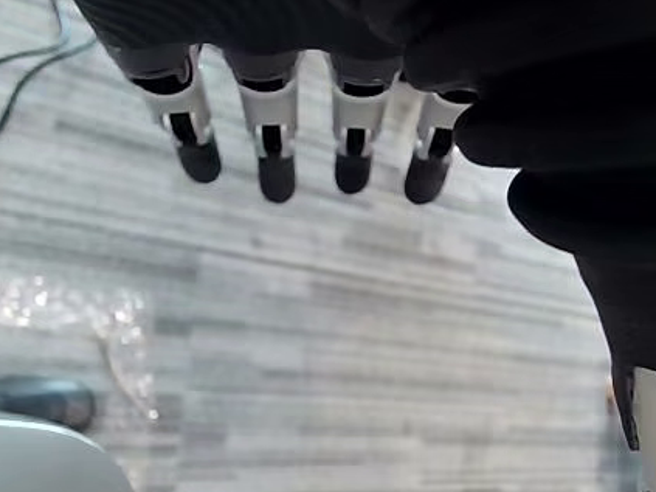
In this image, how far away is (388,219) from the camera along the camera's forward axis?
76.6cm

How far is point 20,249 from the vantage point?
530 millimetres

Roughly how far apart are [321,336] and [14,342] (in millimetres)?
386

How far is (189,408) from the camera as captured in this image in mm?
573

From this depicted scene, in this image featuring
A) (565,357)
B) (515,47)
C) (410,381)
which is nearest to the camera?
(515,47)

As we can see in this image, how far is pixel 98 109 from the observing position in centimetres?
59.9

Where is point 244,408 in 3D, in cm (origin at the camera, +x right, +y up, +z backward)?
(-11.4, -22.0, -60.6)

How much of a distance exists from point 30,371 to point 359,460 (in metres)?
0.455

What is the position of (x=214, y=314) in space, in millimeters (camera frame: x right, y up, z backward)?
(-152, -91, -611)

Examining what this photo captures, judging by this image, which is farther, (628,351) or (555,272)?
(555,272)

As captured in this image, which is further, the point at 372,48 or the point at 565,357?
the point at 565,357

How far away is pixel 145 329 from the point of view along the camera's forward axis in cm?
56.7

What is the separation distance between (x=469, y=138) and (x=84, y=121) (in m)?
0.625

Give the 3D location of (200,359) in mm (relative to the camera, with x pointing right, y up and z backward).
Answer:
(-167, -148, -591)

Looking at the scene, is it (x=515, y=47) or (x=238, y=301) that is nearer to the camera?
(x=515, y=47)

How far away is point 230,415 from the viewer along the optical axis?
59.6 cm

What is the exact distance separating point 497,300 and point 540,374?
0.168m

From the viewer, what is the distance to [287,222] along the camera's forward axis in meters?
0.685

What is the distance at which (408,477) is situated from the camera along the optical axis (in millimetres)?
703

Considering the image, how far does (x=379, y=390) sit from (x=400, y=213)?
28.6 cm

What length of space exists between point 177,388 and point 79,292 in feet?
0.543

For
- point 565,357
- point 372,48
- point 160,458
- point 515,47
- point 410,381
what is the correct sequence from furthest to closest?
1. point 565,357
2. point 410,381
3. point 160,458
4. point 372,48
5. point 515,47

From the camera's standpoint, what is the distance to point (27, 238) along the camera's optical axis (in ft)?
1.758
